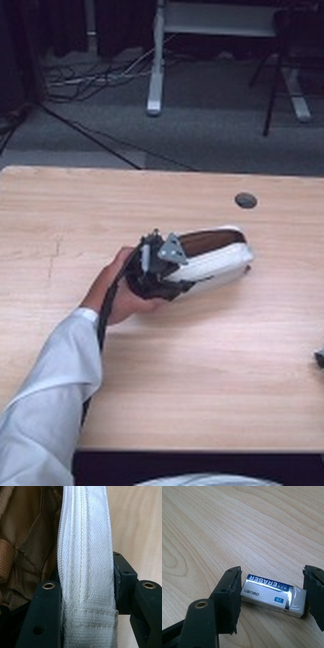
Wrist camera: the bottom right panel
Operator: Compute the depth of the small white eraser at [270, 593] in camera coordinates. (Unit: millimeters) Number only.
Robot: 83
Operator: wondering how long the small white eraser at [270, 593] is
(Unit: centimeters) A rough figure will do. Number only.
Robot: 4
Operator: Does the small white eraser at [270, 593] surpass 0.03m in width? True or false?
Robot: False.
